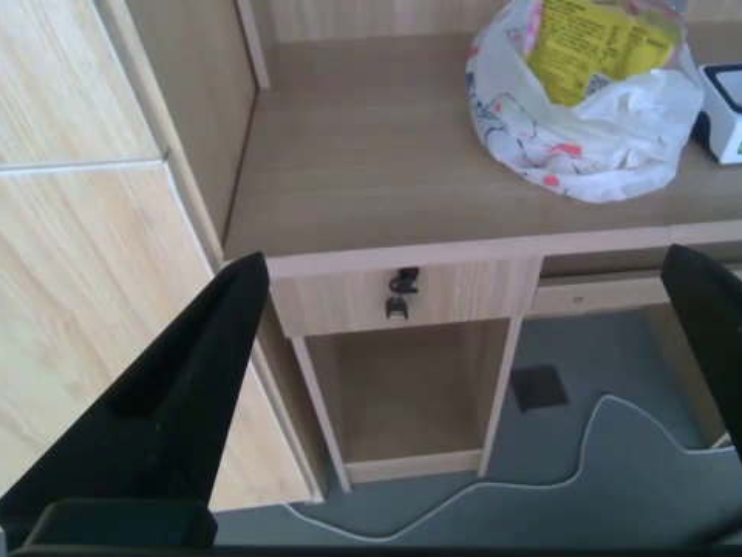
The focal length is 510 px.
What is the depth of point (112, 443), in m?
0.078
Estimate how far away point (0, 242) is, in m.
0.430
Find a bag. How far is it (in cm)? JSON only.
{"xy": [592, 149], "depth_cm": 49.0}
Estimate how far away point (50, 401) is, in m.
0.607
